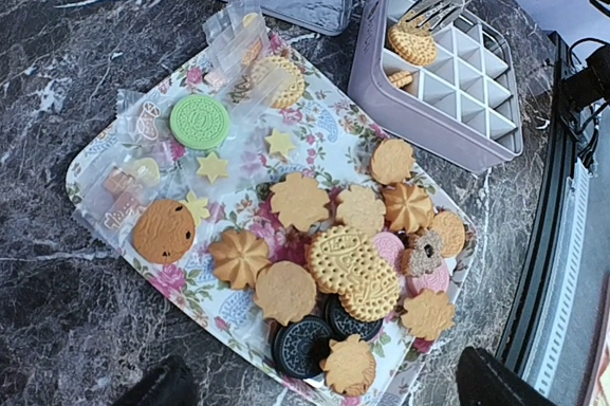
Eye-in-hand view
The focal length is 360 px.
Out of reach or not: with a 47 centimetres straight-line reach from the fingertips, is the floral tray located at (334,129) out of reach?
a) No
b) Yes
-> a) No
Is my hand over to the right of the gridded compartment box located at (413,112)?
a) Yes
b) No
-> b) No
